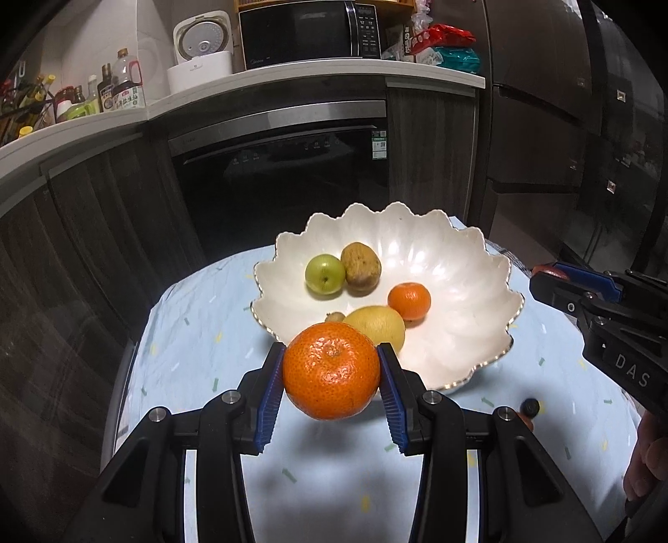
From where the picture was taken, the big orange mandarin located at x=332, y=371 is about 93 millimeters away.
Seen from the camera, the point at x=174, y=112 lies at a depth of 451 millimeters.
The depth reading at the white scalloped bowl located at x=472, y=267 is 292 millimeters.
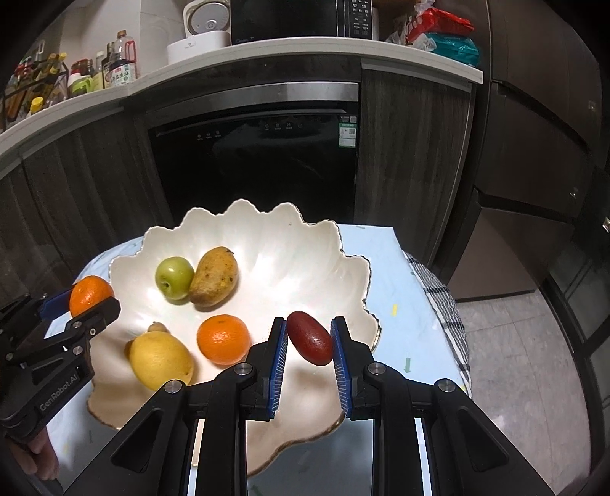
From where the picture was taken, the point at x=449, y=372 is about 171 millimeters away.
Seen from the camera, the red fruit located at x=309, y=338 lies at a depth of 104 millimeters.
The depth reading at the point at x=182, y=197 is 649 millimeters.
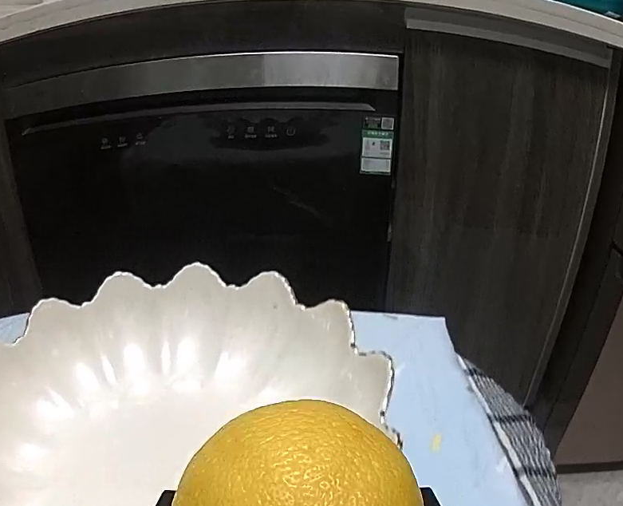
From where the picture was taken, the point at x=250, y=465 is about 73 millimeters away.
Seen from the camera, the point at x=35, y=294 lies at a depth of 781 millimeters.
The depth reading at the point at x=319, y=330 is 327 millimeters.
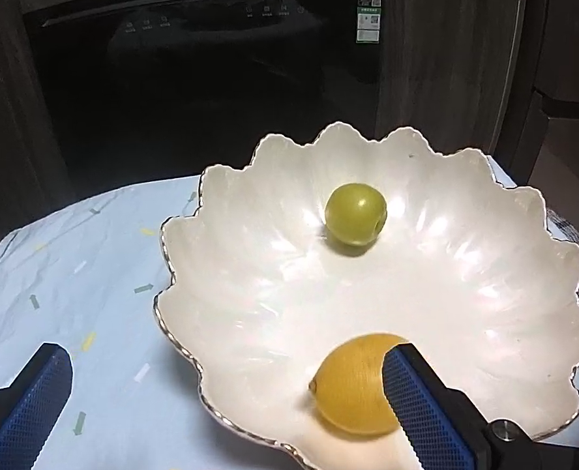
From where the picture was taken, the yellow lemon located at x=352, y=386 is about 184 millimeters away.
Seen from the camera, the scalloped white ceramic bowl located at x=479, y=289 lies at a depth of 287 millimeters.
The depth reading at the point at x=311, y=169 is 332 millimeters.
